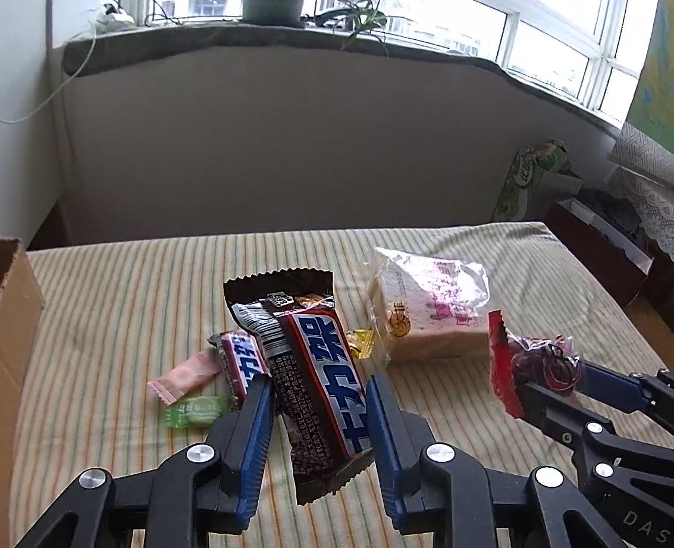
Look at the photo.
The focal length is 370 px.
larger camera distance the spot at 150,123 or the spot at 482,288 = The spot at 150,123
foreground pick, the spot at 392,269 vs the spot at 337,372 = The spot at 337,372
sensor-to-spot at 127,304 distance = 10.0 inches
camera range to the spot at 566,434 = 4.6 inches
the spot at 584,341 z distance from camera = 12.1 inches
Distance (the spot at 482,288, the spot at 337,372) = 8.4 inches
